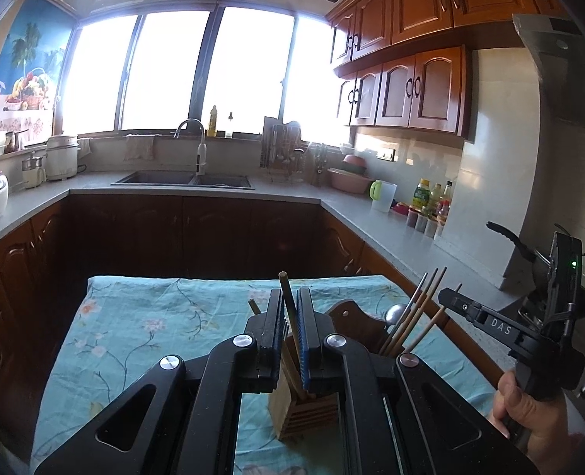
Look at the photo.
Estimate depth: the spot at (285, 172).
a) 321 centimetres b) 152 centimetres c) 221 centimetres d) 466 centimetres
b
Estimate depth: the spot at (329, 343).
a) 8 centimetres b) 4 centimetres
a
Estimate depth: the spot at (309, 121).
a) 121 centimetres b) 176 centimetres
b
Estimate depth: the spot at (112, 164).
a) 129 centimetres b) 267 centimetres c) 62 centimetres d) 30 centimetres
a
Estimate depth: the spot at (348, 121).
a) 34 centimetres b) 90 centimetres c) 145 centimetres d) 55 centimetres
c
